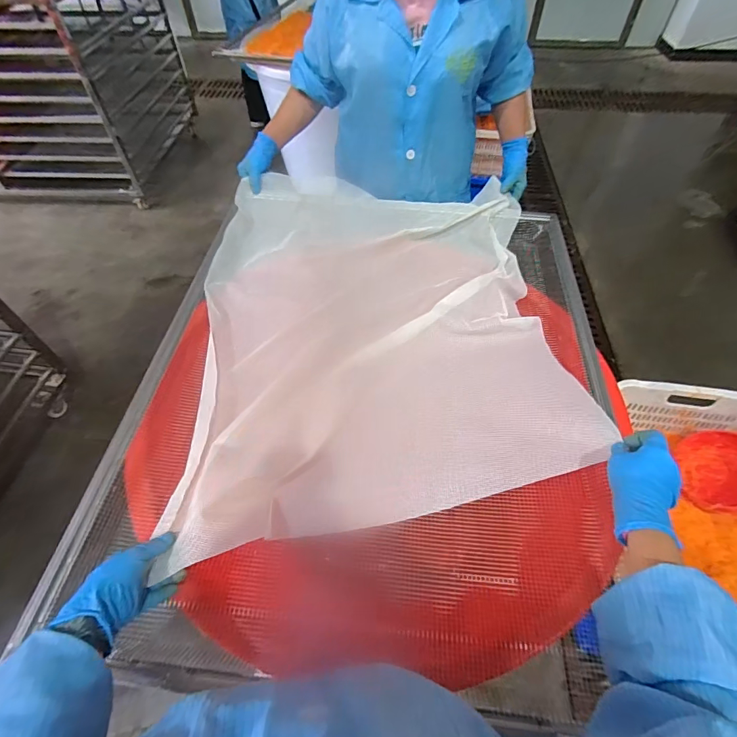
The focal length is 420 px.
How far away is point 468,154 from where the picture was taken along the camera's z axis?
112.5 cm

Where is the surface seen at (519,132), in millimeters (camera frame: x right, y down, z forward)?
(381, -597, 1050)

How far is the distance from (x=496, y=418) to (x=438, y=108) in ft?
2.357

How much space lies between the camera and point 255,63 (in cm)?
198.4

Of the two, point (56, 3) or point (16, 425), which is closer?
point (16, 425)

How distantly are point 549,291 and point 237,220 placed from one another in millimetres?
753

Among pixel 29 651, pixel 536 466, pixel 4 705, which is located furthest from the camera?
pixel 536 466

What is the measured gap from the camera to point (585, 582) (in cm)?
57.8

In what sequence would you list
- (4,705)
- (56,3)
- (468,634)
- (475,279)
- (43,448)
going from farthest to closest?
1. (56,3)
2. (43,448)
3. (475,279)
4. (468,634)
5. (4,705)

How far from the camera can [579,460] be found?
594 mm

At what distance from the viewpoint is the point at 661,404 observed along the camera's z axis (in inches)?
42.24

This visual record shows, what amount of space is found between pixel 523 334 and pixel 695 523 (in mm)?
673

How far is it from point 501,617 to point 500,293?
60.3cm

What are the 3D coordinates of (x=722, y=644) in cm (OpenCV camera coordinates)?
(29.2, 22.7, 34.2)

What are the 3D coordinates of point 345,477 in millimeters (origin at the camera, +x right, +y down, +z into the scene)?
(-37, 180, 682)

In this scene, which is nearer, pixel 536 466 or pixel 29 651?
pixel 29 651

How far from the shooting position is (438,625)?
22.19 inches

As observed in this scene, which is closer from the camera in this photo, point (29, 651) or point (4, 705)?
point (4, 705)

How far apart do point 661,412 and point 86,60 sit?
2906mm

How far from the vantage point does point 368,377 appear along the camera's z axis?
0.794 metres

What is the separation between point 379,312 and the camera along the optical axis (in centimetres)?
90.7

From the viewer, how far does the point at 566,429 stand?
2.113 ft

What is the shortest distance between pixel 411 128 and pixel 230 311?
23.72 inches
